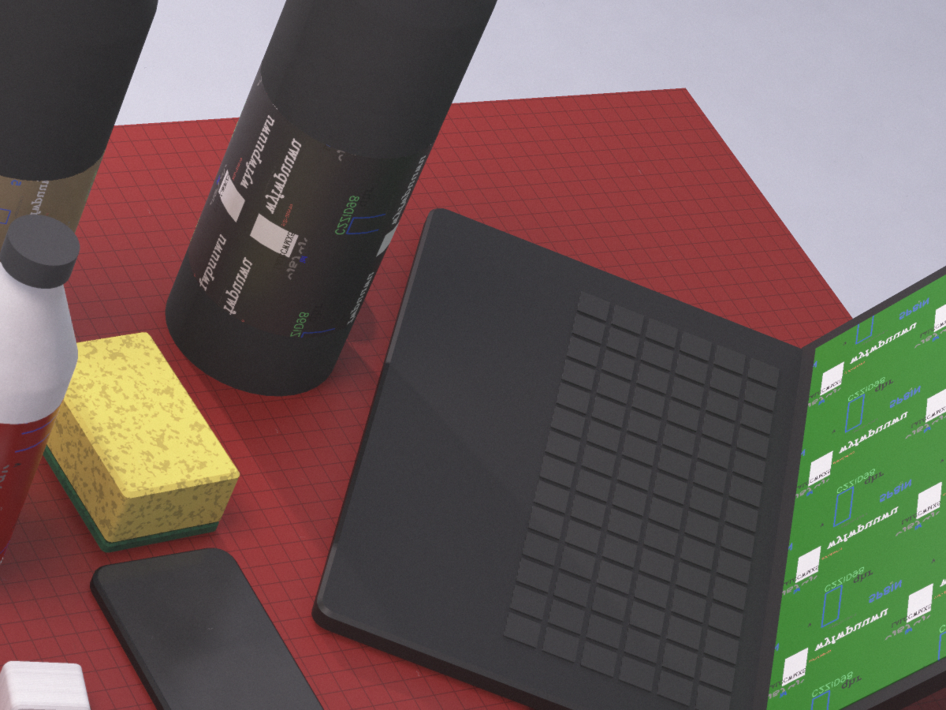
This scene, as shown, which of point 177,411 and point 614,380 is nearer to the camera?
point 177,411

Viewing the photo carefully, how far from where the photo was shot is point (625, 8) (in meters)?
3.217

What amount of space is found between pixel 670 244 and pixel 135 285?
323 millimetres

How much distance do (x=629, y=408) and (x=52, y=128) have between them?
396 mm

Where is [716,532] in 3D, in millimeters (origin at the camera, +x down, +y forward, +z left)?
(86, 1712, -119)

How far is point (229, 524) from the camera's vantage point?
161.7cm

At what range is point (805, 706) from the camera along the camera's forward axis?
160.0 centimetres

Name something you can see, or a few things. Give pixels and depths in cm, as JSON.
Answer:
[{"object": "laptop", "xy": [645, 493], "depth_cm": 171.5}]

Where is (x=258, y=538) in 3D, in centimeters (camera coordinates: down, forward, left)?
(8.4, 161.7, 9.9)

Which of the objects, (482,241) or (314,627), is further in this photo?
(482,241)

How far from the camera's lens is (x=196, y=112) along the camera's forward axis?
2886mm

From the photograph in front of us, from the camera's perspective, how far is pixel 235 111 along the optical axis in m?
2.905

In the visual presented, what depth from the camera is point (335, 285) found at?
1.648 metres

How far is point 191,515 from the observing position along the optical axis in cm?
158.9

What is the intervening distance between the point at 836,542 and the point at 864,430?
0.079 m

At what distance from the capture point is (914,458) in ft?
5.529

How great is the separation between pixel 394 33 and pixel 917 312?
372 millimetres
